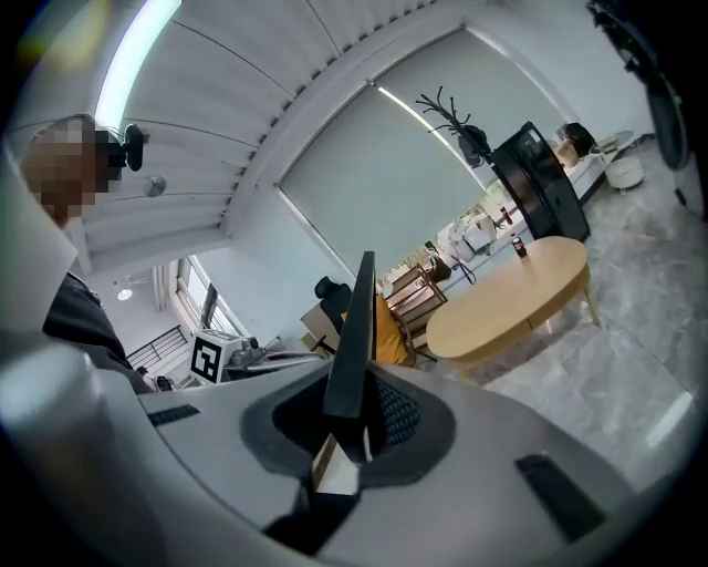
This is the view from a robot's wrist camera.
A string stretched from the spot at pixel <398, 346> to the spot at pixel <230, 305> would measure 10.8 feet.
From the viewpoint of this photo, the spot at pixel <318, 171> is 5.9 feet away.
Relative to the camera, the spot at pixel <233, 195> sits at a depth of 6.2 feet.
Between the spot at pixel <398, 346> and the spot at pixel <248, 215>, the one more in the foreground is the spot at pixel <398, 346>.
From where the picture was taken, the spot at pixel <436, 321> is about 3.3 feet away.
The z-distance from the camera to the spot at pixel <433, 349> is 2.7 feet.
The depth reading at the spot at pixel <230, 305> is 9.5 feet.
